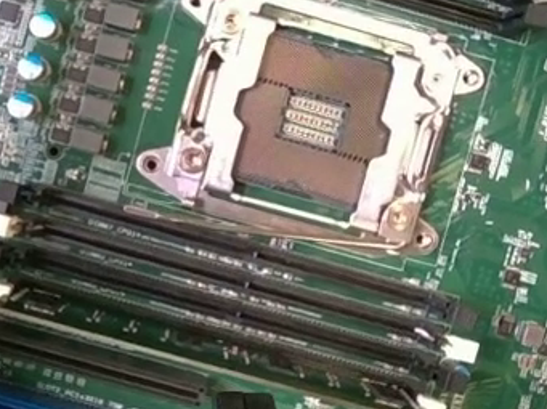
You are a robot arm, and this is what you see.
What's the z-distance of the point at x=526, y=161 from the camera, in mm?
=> 222
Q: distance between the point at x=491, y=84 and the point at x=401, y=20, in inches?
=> 1.5
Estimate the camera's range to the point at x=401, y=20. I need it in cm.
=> 21.3
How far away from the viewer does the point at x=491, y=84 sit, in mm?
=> 218
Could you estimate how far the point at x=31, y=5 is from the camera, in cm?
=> 19.7
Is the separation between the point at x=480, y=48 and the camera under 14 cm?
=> no
